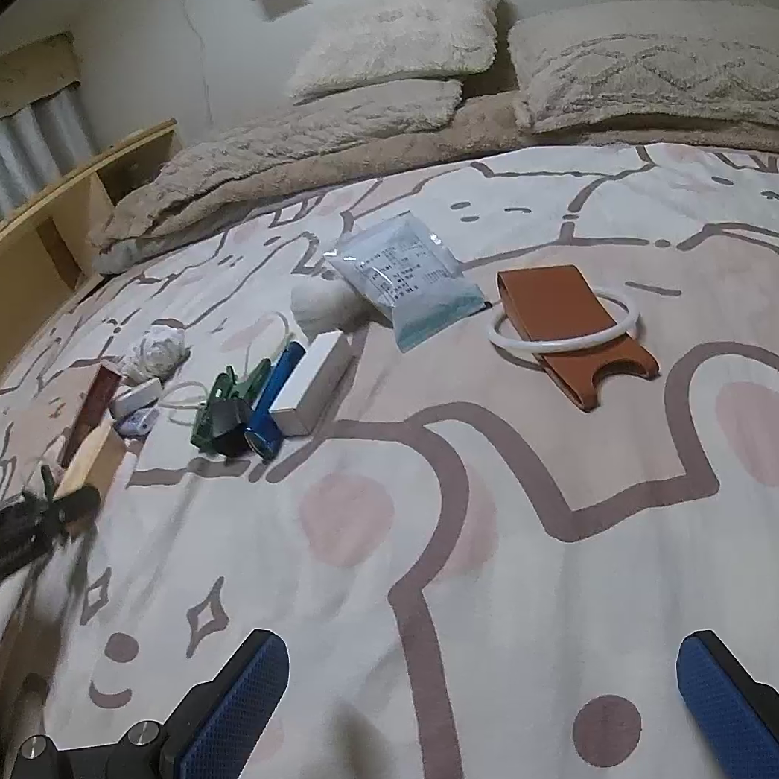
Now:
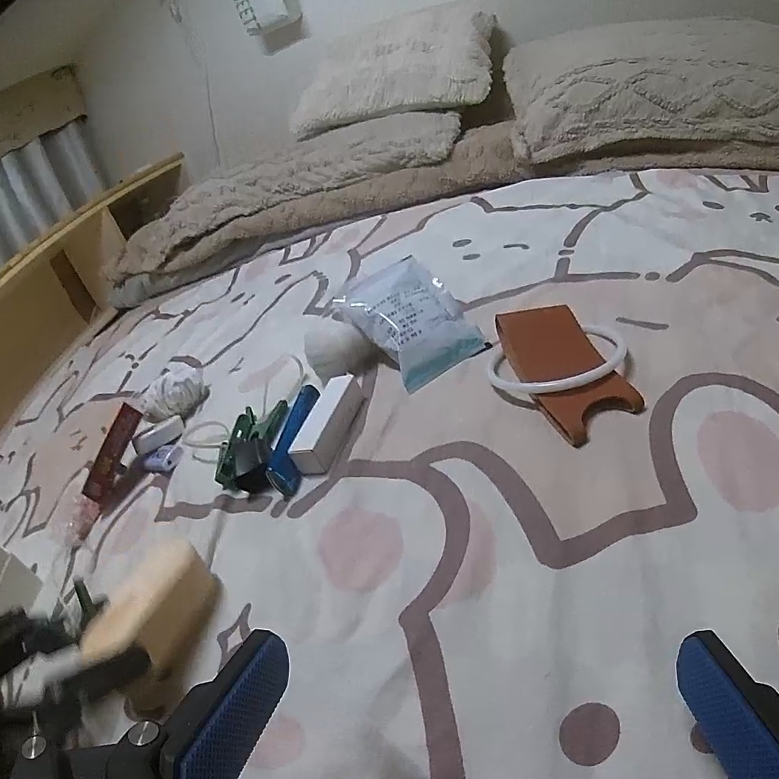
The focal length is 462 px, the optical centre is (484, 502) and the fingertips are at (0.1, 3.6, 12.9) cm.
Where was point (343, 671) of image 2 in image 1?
[326, 656]
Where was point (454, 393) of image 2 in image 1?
[451, 352]
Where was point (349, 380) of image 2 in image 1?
[338, 336]
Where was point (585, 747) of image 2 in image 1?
[597, 745]
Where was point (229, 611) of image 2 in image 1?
[200, 585]
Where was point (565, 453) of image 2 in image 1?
[574, 417]
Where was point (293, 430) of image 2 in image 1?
[275, 389]
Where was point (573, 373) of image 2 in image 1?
[581, 333]
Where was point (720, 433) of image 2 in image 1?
[739, 403]
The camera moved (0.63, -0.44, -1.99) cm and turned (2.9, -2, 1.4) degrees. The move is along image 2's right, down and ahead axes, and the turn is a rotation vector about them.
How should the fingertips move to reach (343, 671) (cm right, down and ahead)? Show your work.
In image 1: (326, 656)
Lens distortion: too large to triangulate
Depth by eye ≈ 16.5 cm
Right of the camera ≈ -5.5 cm
Down from the camera ≈ 6.6 cm
From the fingertips = (right, down, depth) - fingertips = (-5.5, 6.6, 16.5) - (0.1, 3.6, 12.9) = (-5.6, 3.0, 3.6) cm
Would closing now pinch that exact spot? no
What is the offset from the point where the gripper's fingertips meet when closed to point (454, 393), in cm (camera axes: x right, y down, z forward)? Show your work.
In image 1: (451, 352)
Lens distortion: too large to triangulate
Depth by eye ≈ 26.5 cm
Right of the camera ≈ -1.8 cm
Down from the camera ≈ -6.4 cm
From the fingertips = (right, down, depth) - fingertips = (-1.8, -6.4, 26.5) - (0.1, 3.6, 12.9) = (-1.9, -10.0, 13.6) cm
Would closing now pinch that exact spot? no
